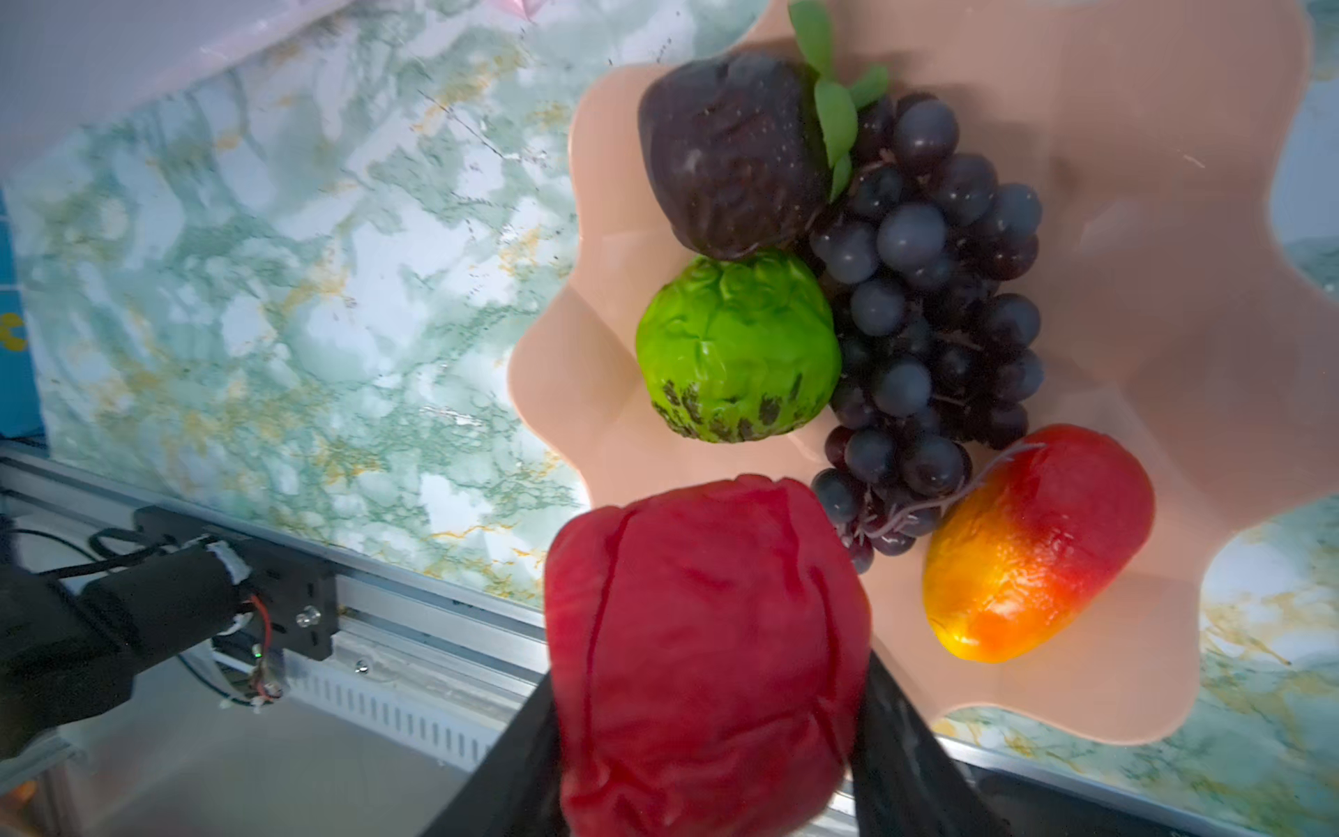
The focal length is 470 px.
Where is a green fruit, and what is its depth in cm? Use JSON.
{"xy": [740, 347], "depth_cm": 14.1}
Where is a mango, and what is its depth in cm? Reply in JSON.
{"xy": [1036, 543], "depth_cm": 13.4}
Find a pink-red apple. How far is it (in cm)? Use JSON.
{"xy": [703, 616], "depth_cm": 7.6}
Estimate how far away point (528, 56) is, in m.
0.229
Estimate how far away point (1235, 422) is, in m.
0.135
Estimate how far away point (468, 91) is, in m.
0.241
